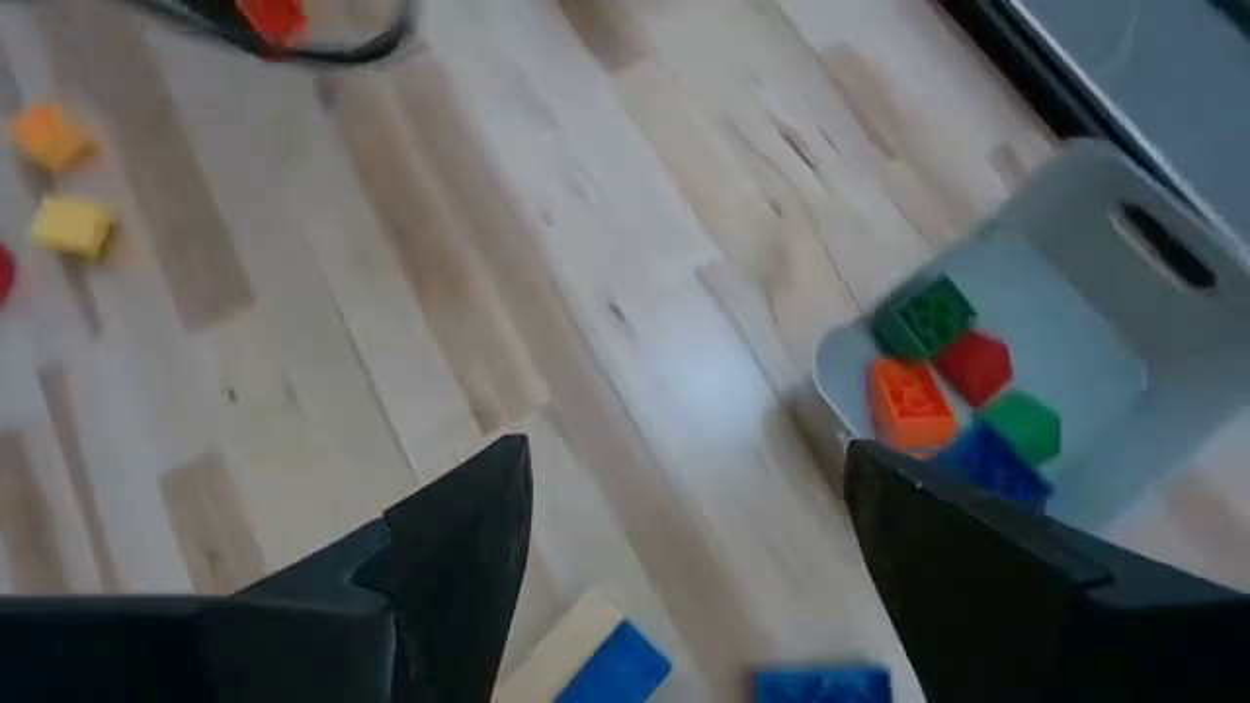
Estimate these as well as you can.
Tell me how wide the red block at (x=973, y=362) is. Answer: Close to 3.5 centimetres.
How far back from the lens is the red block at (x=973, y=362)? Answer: Looks like 34.3 centimetres.
